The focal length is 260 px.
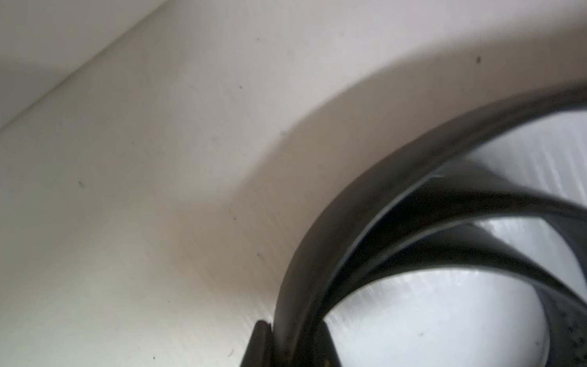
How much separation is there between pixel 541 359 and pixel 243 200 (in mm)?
128

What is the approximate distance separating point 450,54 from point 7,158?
0.175 m

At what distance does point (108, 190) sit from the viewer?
0.109m

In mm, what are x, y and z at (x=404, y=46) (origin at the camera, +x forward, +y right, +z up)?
(82, 34, 40)

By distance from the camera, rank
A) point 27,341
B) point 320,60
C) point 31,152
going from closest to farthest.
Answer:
point 320,60, point 31,152, point 27,341

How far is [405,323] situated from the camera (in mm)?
105

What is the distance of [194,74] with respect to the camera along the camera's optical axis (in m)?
0.094

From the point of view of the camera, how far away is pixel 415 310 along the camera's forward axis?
103mm

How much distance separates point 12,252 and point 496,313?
210mm

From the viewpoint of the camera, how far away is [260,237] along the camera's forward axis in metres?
0.105

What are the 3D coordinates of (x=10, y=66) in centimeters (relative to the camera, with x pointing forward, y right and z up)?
(10.2, -11.0, 4.3)

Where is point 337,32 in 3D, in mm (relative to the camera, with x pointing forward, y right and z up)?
(84, 14, 45)

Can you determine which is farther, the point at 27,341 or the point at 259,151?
the point at 27,341

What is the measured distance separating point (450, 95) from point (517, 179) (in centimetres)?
3.5

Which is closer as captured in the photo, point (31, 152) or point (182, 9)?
point (182, 9)

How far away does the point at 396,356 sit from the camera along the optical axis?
10.9 cm

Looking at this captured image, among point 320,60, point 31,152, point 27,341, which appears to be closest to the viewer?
point 320,60

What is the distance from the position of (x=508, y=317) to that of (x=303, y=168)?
92 mm

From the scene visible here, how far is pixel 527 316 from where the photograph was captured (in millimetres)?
98

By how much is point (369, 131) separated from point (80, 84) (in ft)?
0.359

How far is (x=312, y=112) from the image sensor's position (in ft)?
0.297

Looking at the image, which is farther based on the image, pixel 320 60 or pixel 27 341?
pixel 27 341

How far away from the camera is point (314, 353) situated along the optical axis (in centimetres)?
7.5
